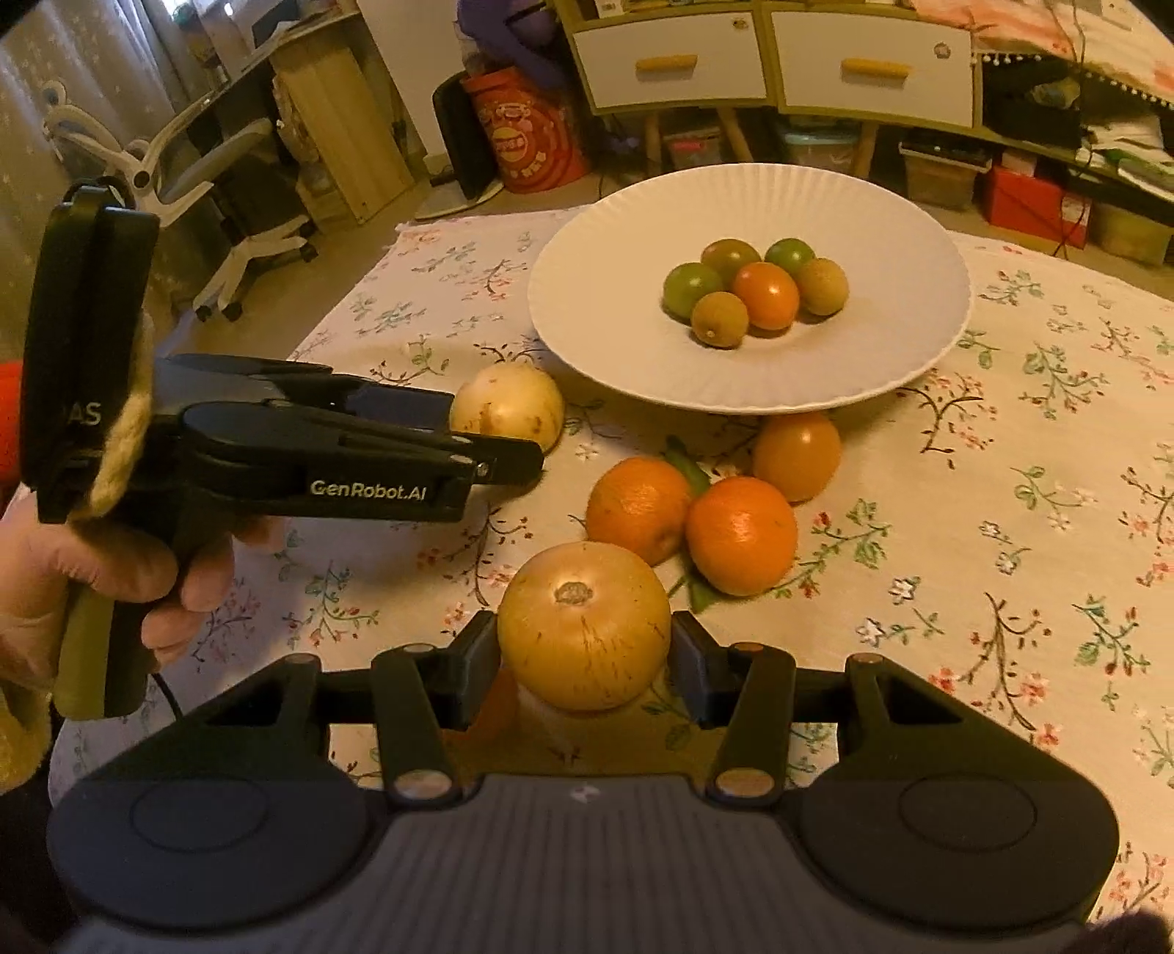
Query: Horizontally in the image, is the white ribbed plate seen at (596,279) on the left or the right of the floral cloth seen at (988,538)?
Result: left
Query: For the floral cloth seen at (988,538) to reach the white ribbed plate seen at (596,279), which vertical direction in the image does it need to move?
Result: up
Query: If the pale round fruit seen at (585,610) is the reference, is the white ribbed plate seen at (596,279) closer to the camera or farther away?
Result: farther
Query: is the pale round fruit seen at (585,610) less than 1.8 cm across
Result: no
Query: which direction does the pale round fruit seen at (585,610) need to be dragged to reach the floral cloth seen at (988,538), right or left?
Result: right
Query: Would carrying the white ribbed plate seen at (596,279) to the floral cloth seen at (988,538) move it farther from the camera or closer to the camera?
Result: closer
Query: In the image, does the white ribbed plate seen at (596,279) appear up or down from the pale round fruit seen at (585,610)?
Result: up
